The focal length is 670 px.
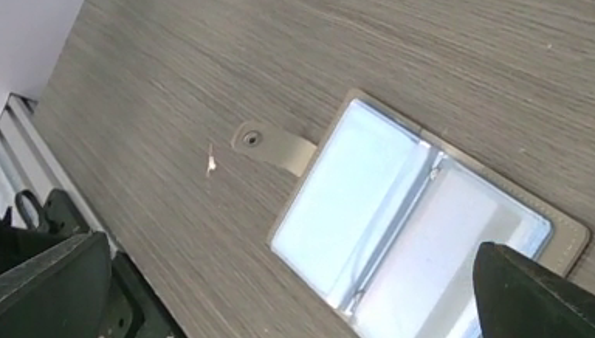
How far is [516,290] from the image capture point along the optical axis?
0.122m

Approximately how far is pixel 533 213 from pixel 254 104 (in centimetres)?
21.8

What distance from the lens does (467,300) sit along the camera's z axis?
28.9 centimetres

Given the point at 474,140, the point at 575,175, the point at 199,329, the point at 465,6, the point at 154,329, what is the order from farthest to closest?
the point at 154,329
the point at 199,329
the point at 465,6
the point at 474,140
the point at 575,175

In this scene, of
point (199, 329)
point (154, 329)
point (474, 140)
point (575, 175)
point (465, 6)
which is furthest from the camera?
point (154, 329)

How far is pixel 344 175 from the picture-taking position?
352mm

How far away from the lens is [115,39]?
2.008ft

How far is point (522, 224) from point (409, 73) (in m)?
0.112

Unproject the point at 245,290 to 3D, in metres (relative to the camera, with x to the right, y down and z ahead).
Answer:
(-0.032, 0.074, 0.408)

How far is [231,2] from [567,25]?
0.265 meters

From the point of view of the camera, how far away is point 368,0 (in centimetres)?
39.3

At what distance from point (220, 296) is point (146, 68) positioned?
0.745 ft

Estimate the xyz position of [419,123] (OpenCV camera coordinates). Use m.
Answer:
(0.062, -0.023, 0.345)

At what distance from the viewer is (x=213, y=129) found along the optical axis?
47.1 cm

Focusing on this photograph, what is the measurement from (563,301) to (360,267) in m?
0.231

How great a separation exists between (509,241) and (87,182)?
1.339 feet

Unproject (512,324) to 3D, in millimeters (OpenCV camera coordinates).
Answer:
(40, 29, 123)

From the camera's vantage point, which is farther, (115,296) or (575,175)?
(115,296)

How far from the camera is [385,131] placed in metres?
0.341

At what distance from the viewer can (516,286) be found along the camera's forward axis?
122 millimetres

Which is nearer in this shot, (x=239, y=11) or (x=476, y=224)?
(x=476, y=224)

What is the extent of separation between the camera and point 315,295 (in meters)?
0.366

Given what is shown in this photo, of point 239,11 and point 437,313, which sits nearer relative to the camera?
point 437,313
